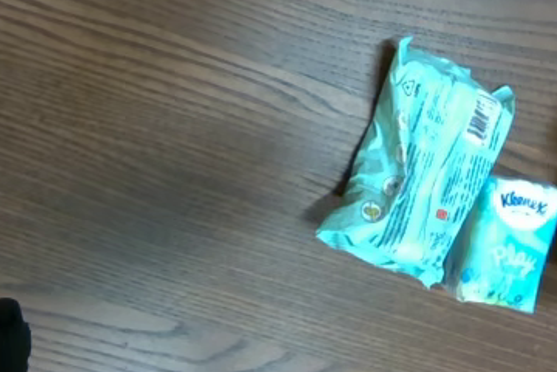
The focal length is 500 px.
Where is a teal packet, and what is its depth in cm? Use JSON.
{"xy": [440, 124], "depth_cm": 27.2}
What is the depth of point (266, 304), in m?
0.306
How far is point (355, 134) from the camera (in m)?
0.294
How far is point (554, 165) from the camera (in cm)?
30.8
